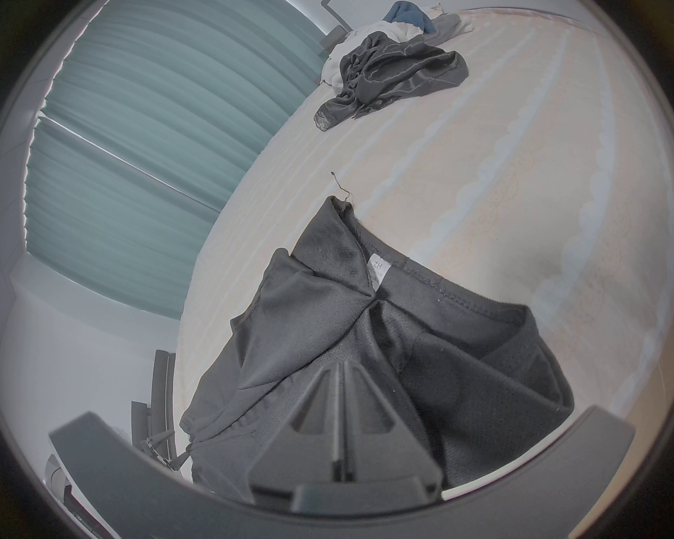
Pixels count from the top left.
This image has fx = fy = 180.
Query: Which has the larger distance to the camera, the spot at (421, 193) or the spot at (411, 109)? Use a full sentence.
Result: In this photo, of the spot at (421, 193) and the spot at (411, 109), the more distant one is the spot at (411, 109).
Query: How far away does the spot at (411, 359) sit from the point where this was shot (inches)? Use a full sentence.
Result: Relative to the camera, the spot at (411, 359) sits at a depth of 3.3 in.
Query: Along the viewing direction, how far away is the spot at (248, 232) (inches)? Use a full sentence.
Result: The depth at the spot at (248, 232) is 15.5 in.
Query: Give an estimate of the distance between the spot at (471, 277) and the spot at (411, 359). (Unit: inches) Use a full sentence.
Result: The vector from the spot at (471, 277) to the spot at (411, 359) has a length of 2.2 in.
Query: Can you tell if the spot at (358, 334) is closer to the camera than the spot at (292, 104)? Return a boolean.
Result: true
Query: At what distance from the camera does the spot at (471, 277) appear (inches)? Use a full sentence.
Result: The estimated depth of the spot at (471, 277) from the camera is 3.5 in.
Query: Not the pixel distance, the real one: how far is the spot at (358, 334) from the spot at (248, 232) (inches)? Reply in plain English.
Result: Straight-line distance, the spot at (358, 334) to the spot at (248, 232): 15.0 in.
